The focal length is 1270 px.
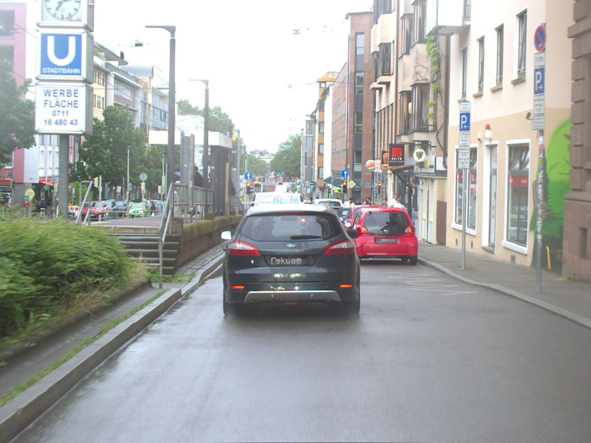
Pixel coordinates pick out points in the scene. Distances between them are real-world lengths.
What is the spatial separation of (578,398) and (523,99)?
2157 centimetres

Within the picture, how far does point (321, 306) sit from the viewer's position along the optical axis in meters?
16.2

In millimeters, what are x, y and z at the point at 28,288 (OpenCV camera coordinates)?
(-2367, 593, 11240)

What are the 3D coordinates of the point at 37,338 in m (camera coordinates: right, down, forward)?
(-2.31, 1.04, 11.37)

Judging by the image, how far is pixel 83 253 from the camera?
46.5 ft

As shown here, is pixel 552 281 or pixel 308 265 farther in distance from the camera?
pixel 552 281

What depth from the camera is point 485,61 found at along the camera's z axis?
37.3 metres

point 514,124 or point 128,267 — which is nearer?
point 128,267

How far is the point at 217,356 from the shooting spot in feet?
41.2

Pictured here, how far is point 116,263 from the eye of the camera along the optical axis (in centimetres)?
1611

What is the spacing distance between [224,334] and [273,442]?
640 cm

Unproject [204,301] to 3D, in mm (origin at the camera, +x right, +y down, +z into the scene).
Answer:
(-1375, 1203, 19225)

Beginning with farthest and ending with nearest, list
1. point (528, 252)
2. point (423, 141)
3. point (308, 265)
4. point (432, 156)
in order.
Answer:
point (423, 141) > point (432, 156) > point (528, 252) > point (308, 265)

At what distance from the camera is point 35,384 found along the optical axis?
31.5 feet

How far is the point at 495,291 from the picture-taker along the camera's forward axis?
825 inches

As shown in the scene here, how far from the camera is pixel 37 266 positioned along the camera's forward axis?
12.1 metres

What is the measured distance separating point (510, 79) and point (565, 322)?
18.8 m

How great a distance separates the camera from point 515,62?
105ft

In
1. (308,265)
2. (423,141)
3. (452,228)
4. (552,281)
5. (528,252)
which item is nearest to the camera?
(308,265)

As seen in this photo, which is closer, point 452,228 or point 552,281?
point 552,281

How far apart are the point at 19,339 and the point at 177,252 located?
515 inches

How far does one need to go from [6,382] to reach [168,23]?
16.6 m

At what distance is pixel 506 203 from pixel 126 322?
2229 centimetres
